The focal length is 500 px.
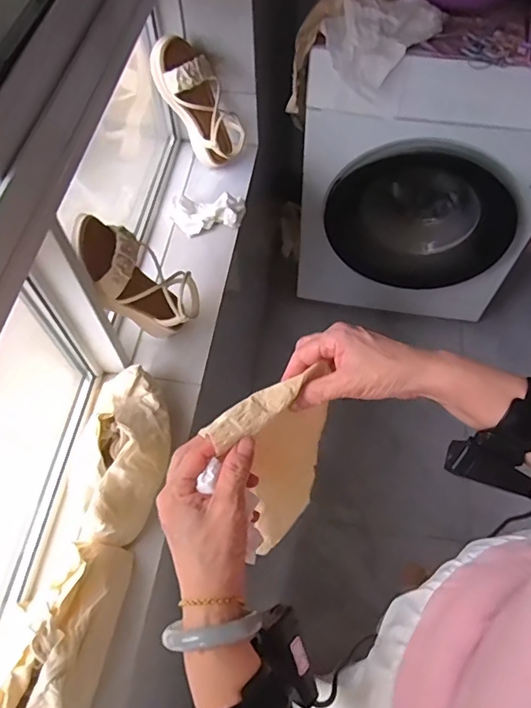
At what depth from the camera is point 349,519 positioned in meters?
1.344

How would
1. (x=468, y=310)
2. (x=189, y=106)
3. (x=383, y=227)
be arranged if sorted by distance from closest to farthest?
(x=189, y=106) < (x=383, y=227) < (x=468, y=310)

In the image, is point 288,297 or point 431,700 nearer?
point 431,700

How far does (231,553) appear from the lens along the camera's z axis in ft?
1.183

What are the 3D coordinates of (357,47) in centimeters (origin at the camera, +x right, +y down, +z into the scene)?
(17.6, -58.4, 95.2)

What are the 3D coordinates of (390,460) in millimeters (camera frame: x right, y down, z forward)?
(340, 291, 1357)

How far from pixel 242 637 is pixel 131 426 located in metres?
0.410

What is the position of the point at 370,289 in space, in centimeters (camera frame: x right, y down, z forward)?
(32.0, -19.6, 151.7)

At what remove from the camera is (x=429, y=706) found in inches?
13.90

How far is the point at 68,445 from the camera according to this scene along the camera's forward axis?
0.772 m

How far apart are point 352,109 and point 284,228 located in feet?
2.452

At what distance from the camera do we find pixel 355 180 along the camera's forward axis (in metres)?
1.268

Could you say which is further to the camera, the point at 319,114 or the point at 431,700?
the point at 319,114

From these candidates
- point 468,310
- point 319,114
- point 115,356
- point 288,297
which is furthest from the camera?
point 288,297

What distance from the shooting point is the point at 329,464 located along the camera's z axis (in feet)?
4.462

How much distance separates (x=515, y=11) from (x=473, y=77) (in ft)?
0.716

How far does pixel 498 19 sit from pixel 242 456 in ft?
3.578

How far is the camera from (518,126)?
3.353ft

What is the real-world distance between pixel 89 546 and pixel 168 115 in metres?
0.872

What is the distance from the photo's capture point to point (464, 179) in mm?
1153

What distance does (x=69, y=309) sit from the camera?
2.239 feet

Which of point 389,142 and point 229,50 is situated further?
point 389,142

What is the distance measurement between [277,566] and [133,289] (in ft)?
2.808
